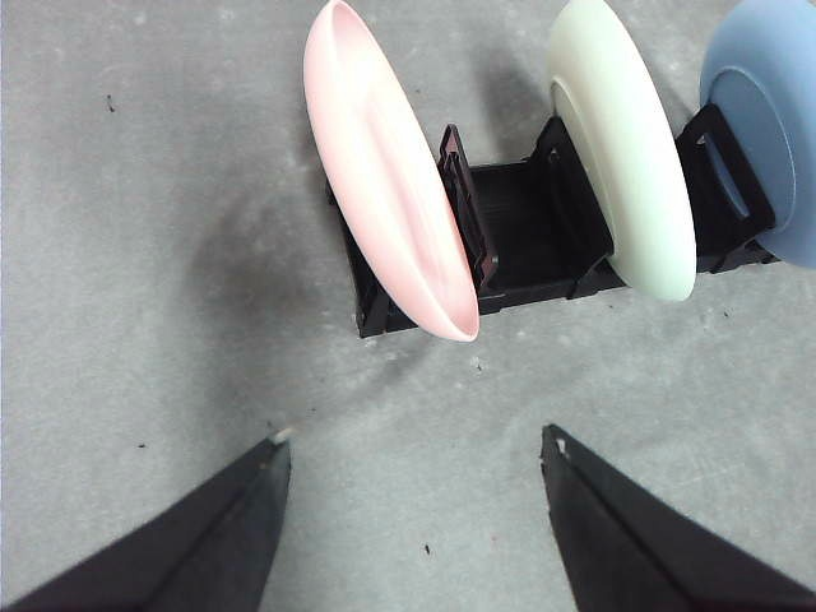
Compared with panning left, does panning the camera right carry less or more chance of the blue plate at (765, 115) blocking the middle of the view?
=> more
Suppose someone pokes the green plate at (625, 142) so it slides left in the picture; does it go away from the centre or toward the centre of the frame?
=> toward the centre
